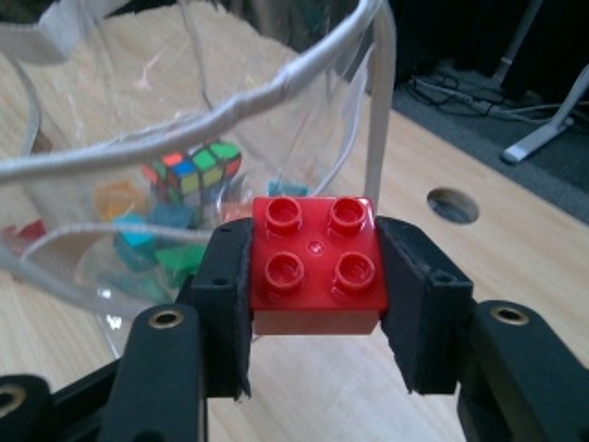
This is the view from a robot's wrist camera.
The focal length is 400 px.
Q: farther from camera: the red brick @ (315, 264) than the point at (514, 59)?
A: no
Q: What is the depth value of the point at (214, 255)? Use cm. Spell it out.
A: eight centimetres
Q: distance camera the point at (468, 358)
Use cm. Spell it out.
A: seven centimetres
Q: Check: the point at (127, 407) nearer than 8 centimetres to camera?
A: yes
